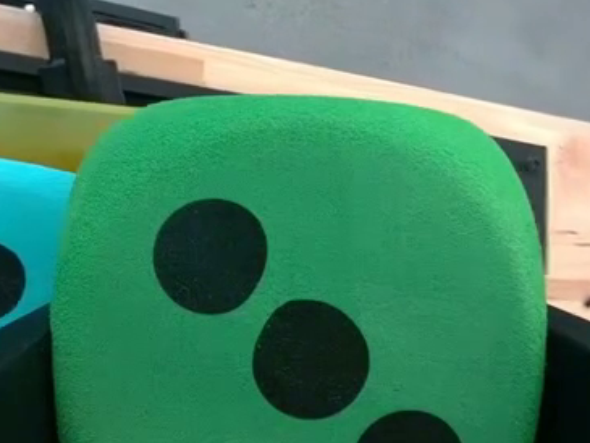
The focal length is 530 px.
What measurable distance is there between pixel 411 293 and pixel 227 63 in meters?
0.17

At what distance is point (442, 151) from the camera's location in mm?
81

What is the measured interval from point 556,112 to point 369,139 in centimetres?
162.3

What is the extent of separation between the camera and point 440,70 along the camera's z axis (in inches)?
53.49

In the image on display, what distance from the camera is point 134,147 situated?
0.08 metres

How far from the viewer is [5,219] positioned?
0.356 ft

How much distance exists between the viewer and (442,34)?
1.37m

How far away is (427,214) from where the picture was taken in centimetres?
7.9

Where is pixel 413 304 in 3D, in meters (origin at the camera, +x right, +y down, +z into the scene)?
(0.017, 0.012, 0.080)

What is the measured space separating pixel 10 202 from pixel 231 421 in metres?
0.07

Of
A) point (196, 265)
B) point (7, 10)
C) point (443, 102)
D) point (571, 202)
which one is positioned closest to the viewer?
point (196, 265)

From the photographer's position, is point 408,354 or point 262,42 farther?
point 262,42

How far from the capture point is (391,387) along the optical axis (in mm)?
80

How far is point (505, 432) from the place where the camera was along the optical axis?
0.08 m

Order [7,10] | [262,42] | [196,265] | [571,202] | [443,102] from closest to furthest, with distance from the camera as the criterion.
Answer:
[196,265] < [7,10] < [443,102] < [571,202] < [262,42]

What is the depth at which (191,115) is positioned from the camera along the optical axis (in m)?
0.08

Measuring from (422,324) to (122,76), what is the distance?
0.469 ft

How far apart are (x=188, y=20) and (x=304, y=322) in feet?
3.70

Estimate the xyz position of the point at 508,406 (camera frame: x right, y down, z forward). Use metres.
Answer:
(0.032, 0.028, 0.081)

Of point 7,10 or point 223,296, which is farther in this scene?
point 7,10

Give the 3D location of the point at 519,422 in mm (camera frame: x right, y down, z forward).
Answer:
(34, 30, 82)

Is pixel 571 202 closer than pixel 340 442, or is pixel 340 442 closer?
pixel 340 442
